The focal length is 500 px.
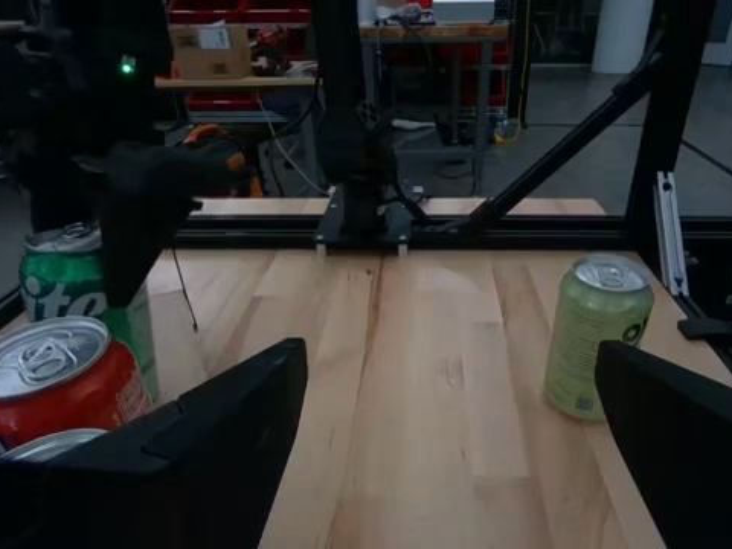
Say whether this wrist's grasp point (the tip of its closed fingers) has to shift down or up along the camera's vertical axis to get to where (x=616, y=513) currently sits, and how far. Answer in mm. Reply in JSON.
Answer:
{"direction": "down", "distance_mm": 138}

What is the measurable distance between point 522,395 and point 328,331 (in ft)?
0.668

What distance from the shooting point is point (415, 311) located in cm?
53.1

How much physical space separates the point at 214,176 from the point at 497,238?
1.481ft

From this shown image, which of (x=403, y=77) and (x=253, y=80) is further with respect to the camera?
(x=403, y=77)

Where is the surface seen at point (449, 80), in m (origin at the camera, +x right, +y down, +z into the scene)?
(0.543, -1.264, 3.175)

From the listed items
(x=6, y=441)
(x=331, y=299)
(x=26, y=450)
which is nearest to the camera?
(x=26, y=450)

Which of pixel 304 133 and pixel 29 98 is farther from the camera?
pixel 304 133

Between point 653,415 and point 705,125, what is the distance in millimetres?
4967

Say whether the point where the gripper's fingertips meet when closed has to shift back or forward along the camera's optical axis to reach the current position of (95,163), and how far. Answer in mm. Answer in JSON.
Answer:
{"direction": "forward", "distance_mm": 176}

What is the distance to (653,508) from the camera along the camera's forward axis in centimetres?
8.2

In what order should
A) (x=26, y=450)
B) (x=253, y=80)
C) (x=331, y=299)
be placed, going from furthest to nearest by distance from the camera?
(x=253, y=80)
(x=331, y=299)
(x=26, y=450)

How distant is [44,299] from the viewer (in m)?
0.290

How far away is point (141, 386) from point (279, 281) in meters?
0.365

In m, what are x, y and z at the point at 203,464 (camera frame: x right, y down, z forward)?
(-0.021, 0.025, 0.066)

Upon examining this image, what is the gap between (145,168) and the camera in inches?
9.68

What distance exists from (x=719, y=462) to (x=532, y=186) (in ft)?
1.873

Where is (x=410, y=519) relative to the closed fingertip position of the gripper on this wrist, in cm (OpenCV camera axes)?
(0.9, 14.1, 21.3)

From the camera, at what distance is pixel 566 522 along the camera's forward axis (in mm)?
307

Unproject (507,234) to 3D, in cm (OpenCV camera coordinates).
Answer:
(19.0, -5.5, 65.1)

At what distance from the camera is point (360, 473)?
355mm

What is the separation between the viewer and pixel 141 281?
0.304 m

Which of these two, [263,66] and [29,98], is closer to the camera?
[29,98]

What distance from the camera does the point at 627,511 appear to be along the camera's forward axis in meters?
0.309

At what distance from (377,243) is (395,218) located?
0.192ft

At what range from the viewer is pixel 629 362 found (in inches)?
3.51

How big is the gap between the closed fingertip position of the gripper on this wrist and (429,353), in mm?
368
